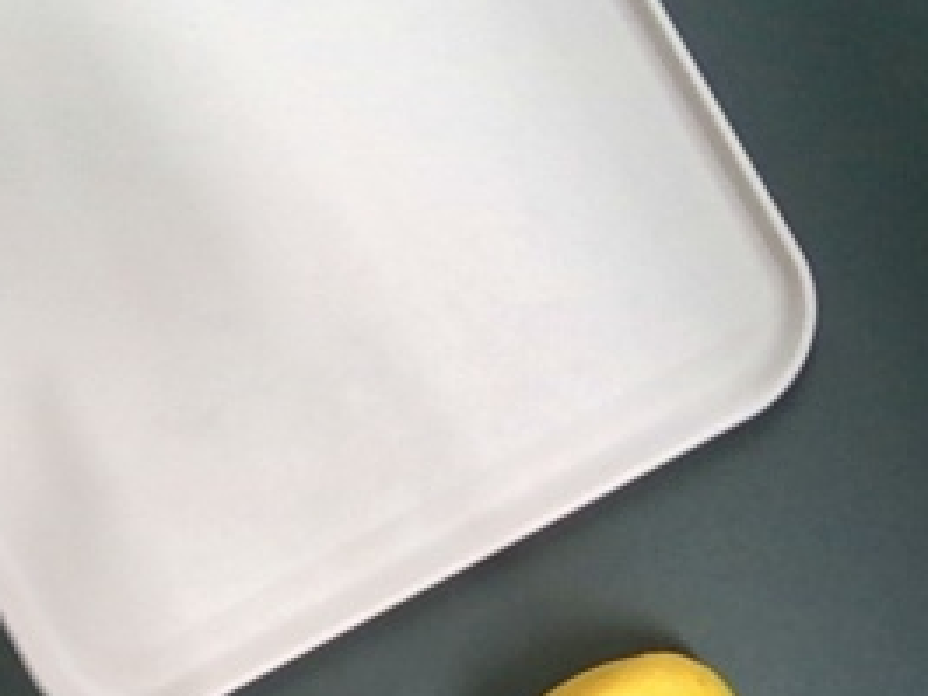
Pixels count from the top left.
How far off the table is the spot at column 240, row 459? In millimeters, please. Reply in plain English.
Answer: It's 0 millimetres up.
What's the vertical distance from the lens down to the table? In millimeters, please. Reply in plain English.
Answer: The camera is at 430 millimetres.
